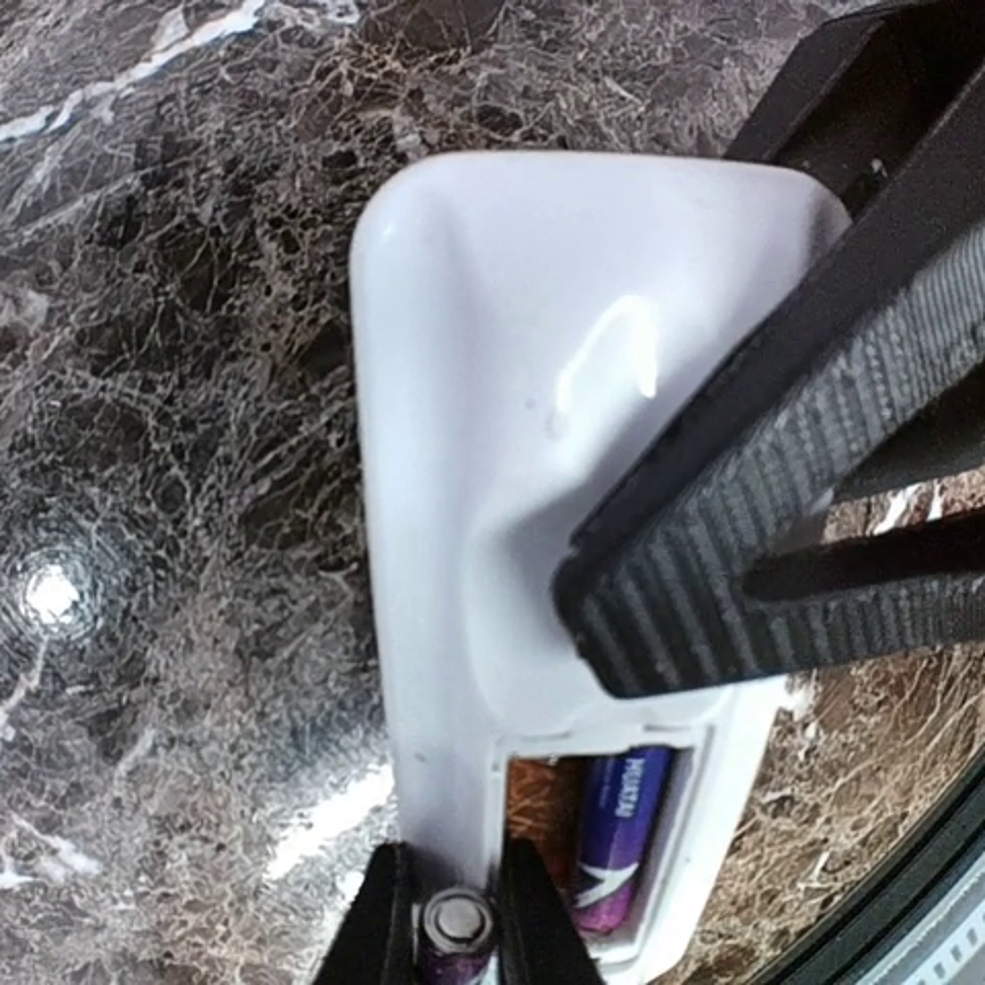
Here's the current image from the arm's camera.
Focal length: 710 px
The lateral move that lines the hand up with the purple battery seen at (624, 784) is 2.0 cm to the right.
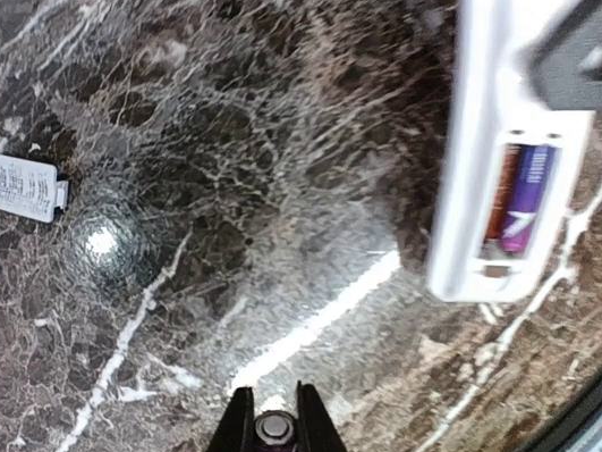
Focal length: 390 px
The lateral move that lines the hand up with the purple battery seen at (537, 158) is 8.5 cm to the right.
